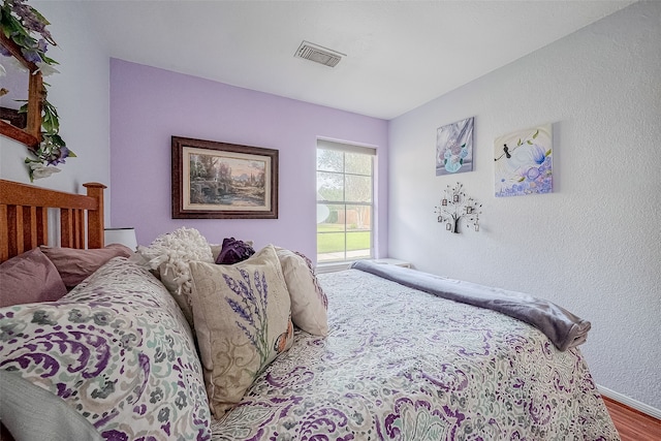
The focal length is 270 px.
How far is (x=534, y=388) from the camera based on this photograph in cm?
103

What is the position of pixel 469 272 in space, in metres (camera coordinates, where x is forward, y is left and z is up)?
(2.70, -1.39, -0.52)

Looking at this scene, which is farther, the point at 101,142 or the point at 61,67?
the point at 101,142

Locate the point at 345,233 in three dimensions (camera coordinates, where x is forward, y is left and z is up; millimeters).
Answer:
(3545, -197, -176)

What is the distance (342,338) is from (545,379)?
2.71 feet

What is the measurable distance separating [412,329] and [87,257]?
1.32 meters

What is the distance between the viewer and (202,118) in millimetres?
2611

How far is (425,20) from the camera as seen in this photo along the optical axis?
6.10 feet

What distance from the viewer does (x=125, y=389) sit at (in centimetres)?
46

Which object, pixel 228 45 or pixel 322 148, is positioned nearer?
pixel 228 45

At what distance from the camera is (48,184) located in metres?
1.31

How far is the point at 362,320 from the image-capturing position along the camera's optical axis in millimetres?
1319

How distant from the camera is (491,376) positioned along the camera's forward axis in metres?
0.95

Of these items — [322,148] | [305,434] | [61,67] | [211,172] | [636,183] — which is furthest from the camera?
[322,148]

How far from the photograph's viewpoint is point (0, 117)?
3.10 ft

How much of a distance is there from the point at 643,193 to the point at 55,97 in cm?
337

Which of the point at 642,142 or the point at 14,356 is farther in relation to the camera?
the point at 642,142

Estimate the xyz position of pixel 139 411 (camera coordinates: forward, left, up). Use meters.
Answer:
(0.46, 0.33, -0.33)

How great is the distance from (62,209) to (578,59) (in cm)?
331

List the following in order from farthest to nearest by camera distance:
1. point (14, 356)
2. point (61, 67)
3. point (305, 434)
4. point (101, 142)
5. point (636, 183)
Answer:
point (101, 142), point (636, 183), point (61, 67), point (305, 434), point (14, 356)

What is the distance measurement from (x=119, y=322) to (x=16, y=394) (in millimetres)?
138

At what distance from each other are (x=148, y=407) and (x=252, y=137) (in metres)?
2.70

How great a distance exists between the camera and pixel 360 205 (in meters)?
3.66
